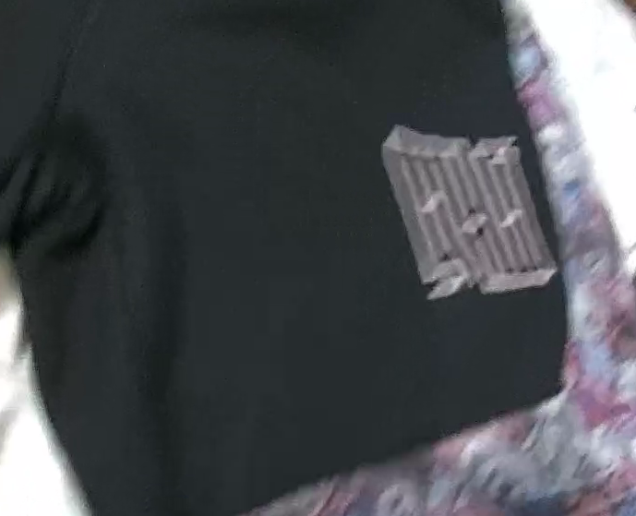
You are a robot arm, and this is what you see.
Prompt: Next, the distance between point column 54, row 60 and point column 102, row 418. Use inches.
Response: They're about 4.8 in apart.

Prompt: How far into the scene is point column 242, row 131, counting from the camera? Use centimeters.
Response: Roughly 25.4 cm from the viewpoint.

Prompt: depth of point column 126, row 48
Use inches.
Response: It's 9.2 in away.

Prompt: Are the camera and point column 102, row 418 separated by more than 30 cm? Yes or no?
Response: No.

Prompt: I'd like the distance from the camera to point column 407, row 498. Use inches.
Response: 9.7 in, roughly.

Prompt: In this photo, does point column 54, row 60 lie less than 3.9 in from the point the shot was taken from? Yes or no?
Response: No.

